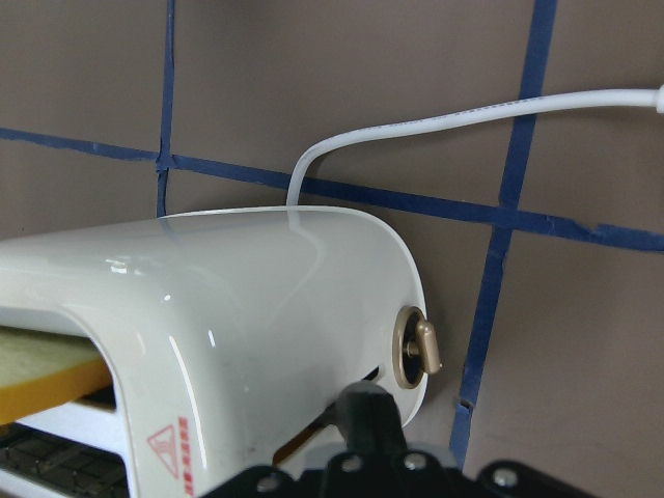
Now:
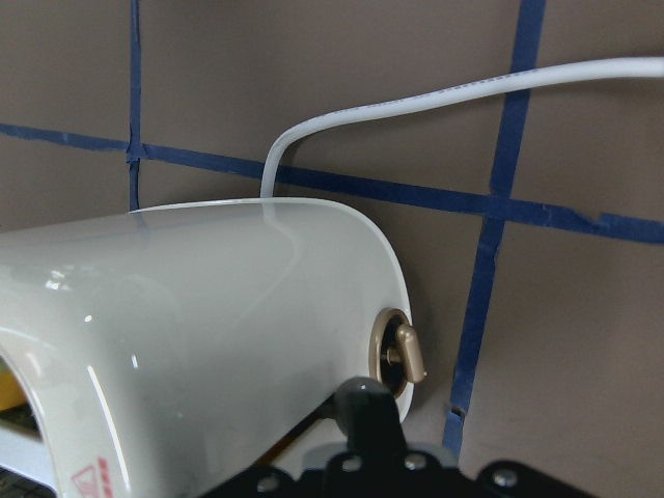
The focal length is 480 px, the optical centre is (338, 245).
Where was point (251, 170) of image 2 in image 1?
[277, 181]
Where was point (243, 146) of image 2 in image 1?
[269, 159]
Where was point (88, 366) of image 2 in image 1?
[170, 336]
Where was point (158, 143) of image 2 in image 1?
[187, 154]
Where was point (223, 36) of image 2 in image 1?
[254, 59]
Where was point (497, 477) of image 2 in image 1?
on the gripper
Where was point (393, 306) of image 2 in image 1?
[412, 304]
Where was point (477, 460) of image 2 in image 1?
[484, 451]
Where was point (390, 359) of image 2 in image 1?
[410, 352]
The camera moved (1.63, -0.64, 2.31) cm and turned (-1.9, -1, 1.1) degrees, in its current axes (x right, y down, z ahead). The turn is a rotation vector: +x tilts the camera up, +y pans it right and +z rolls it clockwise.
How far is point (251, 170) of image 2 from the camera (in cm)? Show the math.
In image 1: (277, 181)
Lens distortion: small
Corrected for the turn = (277, 181) rotated by (1.9, 1, -1.1) degrees = (284, 166)
Disparity in x = 284 - 251 = 33 px
Pixels from centre = 284 - 338 = -54 px
Depth = (focal length × move right - pixels from centre × move ahead) / disparity = (480 × 1.63 - (-54) × 2.31) / 33 = (782.4 - (-124.74)) / 33 = 907.14 / 33 = 27.5 cm
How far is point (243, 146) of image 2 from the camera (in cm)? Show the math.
In image 1: (269, 159)
Lens distortion: small
Corrected for the turn = (269, 159) rotated by (1.9, 1, -1.1) degrees = (275, 144)
Disparity in x = 275 - 243 = 32 px
Pixels from centre = 275 - 338 = -63 px
Depth = (focal length × move right - pixels from centre × move ahead) / disparity = (480 × 1.63 - (-63) × 2.31) / 32 = (782.4 - (-145.53)) / 32 = 927.93 / 32 = 29.0 cm
